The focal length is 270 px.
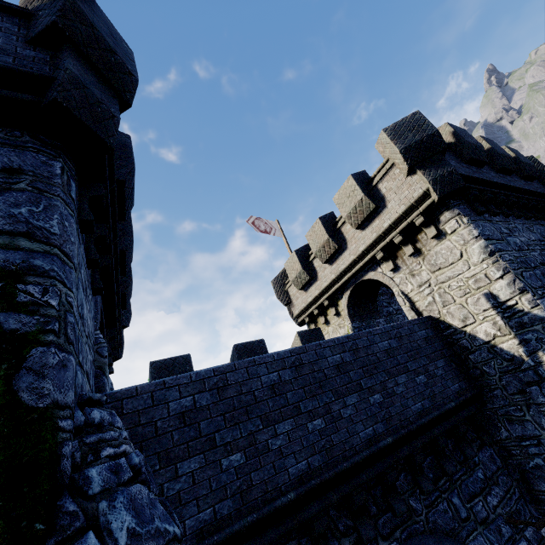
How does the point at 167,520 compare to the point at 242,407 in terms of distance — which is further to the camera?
the point at 242,407

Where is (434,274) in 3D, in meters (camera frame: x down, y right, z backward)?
(0.07, 5.57, -9.35)

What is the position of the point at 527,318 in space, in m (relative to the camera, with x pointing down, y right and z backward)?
(1.22, 6.84, -7.30)

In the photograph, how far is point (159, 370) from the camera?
29.7 feet

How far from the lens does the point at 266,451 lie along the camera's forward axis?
5121 millimetres

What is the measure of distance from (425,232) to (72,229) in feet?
32.8

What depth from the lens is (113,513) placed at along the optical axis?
2.20m

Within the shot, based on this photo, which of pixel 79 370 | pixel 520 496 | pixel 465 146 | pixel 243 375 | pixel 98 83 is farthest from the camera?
pixel 465 146

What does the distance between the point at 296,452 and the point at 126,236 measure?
7.34m

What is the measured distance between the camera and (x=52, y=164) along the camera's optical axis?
358cm

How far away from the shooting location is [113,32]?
199 inches

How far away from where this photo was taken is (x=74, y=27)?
402 cm

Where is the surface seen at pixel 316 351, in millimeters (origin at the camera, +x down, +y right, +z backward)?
(1970, 1097, -6816)

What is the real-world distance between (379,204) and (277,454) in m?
9.03

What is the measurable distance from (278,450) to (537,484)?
7670 mm

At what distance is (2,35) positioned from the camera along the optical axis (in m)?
3.76

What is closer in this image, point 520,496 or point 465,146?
point 520,496

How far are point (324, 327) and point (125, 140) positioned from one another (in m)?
11.8

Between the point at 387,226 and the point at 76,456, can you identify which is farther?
the point at 387,226

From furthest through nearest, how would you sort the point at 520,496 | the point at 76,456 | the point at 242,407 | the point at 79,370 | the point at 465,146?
the point at 465,146 > the point at 520,496 > the point at 242,407 > the point at 79,370 > the point at 76,456

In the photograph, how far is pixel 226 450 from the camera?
4.89 m

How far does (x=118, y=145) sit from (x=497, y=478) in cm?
1319

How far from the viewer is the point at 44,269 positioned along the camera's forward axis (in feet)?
9.25
